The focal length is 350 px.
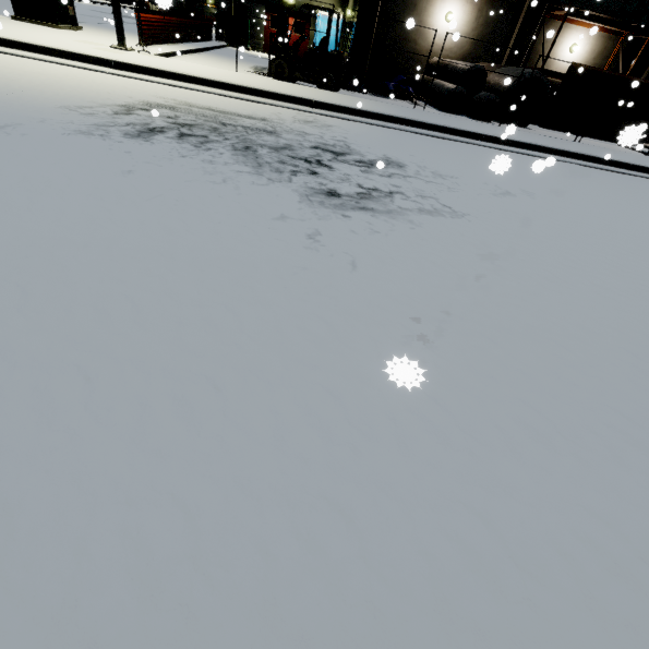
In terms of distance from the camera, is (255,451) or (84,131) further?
(84,131)

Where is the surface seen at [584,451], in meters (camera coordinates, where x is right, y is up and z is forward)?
(1.47, -0.72, 1.98)

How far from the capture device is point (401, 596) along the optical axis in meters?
1.30

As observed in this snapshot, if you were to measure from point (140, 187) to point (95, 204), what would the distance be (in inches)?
23.4

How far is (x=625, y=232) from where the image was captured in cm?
566

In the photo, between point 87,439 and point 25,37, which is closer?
point 87,439

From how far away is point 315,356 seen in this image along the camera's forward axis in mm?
2188

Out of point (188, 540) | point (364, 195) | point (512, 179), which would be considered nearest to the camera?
point (188, 540)

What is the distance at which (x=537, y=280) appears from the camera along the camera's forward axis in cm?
364

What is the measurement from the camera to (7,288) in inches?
85.6

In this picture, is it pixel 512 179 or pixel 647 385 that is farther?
pixel 512 179

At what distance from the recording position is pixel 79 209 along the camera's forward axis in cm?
309

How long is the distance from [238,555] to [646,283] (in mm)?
5143

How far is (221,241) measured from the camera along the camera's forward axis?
3087 millimetres

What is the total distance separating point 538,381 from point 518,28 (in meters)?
22.8

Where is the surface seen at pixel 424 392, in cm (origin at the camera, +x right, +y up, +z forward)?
(61, -41, 212)

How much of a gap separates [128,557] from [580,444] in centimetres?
231

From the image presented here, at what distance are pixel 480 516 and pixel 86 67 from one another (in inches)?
458

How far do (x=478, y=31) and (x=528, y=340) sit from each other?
71.5ft

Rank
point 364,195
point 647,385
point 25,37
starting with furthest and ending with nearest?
point 25,37 → point 364,195 → point 647,385

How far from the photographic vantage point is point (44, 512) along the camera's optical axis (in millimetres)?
1308

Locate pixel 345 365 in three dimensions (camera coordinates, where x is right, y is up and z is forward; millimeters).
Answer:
(127, -257, 2166)

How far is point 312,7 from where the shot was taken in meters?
11.0
